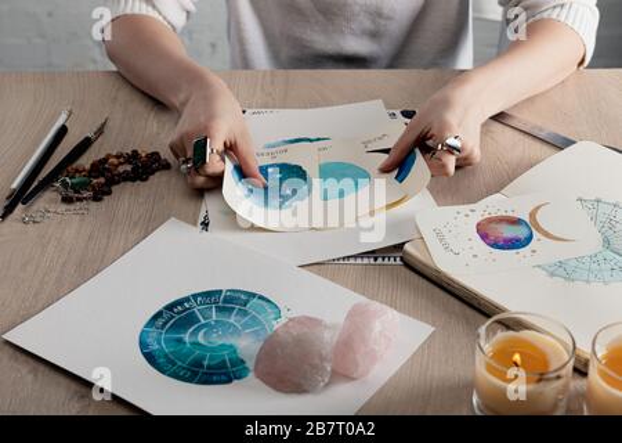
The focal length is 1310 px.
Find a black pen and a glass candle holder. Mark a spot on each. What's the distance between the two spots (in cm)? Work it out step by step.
Black pen: at (64, 164), depth ≈ 145.6 cm
Glass candle holder: at (523, 366), depth ≈ 110.2 cm
Difference across the image ≈ 48.9 cm
Depth difference = 145.6 - 110.2 = 35.4 cm
Straight-line distance = sqrt(difference across the image^2 + depth difference^2) = sqrt(48.9^2 + 35.4^2) = 60.4 cm
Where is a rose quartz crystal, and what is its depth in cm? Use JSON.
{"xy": [296, 356], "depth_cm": 113.4}
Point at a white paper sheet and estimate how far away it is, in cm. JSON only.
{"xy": [319, 238], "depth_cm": 132.9}
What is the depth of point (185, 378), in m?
1.14
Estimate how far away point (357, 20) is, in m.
1.86
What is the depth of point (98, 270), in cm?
128.3
